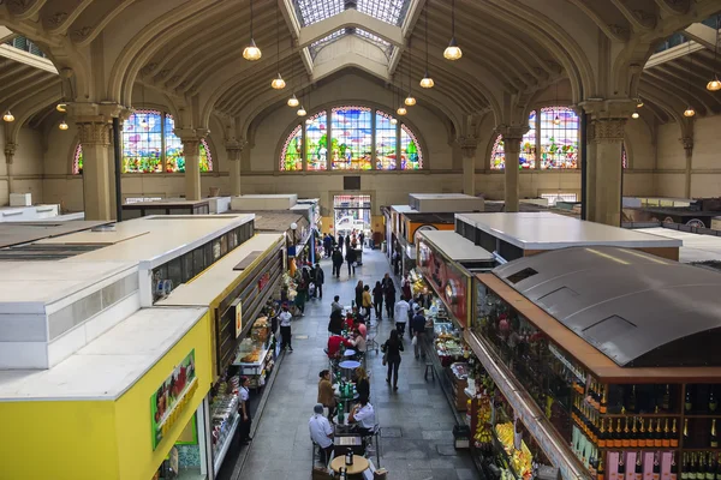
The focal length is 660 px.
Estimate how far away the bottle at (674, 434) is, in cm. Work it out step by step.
Endpoints: (674, 418), (674, 447)
Physical size ≈ 16.9 cm
Size in pixels = 447 - 418 = 29 px
Depth = focal length × physical size / size in pixels = 660 × 16.9 / 29 = 384.6 cm
